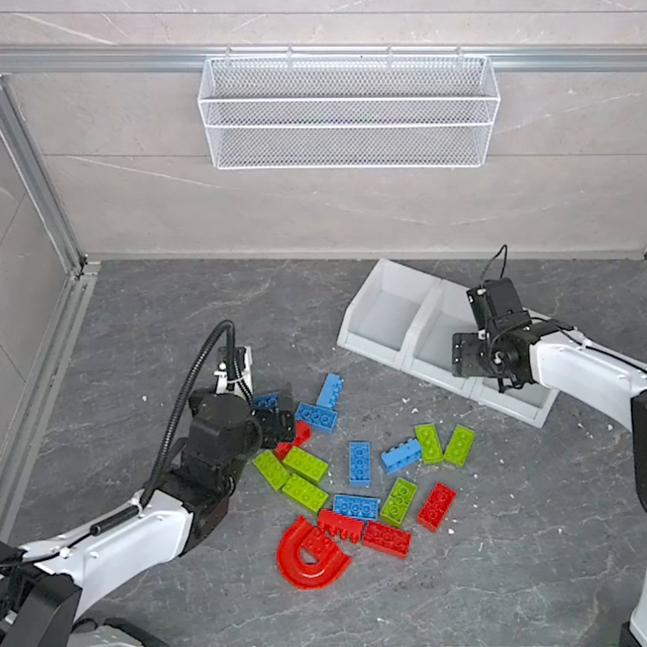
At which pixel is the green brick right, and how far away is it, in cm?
(395, 509), 88.2 cm
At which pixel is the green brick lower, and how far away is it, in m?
(304, 491), 0.905 m
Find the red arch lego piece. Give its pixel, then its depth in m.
(331, 560), 0.848 m
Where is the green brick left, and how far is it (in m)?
(268, 467), 0.941 m
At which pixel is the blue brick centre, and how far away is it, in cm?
(362, 476), 92.1 cm
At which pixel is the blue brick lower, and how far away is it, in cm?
(364, 508), 88.6 cm
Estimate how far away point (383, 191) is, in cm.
114.9
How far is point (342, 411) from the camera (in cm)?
100.3
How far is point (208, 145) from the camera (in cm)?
92.6
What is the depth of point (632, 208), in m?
1.185
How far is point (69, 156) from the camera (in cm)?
108.7
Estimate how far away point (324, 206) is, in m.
1.180
